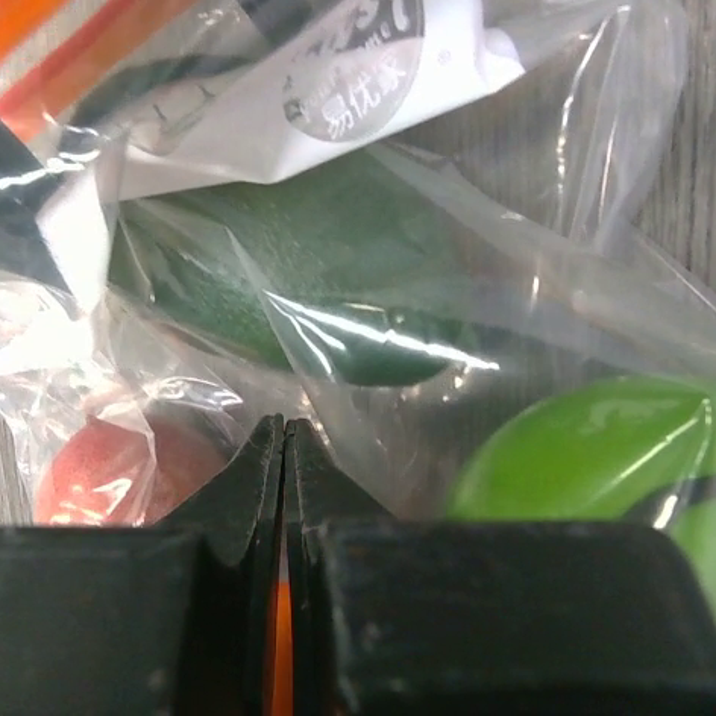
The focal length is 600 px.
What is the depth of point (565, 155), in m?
0.131
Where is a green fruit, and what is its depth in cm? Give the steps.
Location: (298, 264)
Edge pixels: (129, 294), (457, 261)
Span in pixels = sqrt((457 - 129)^2 + (294 - 261)^2) = 330 px
True span ≈ 9.3 cm
Depth = focal length * true span / span in pixels = 600 * 9.3 / 330 = 16.9 cm
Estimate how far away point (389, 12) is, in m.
0.112
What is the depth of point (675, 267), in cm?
12.6
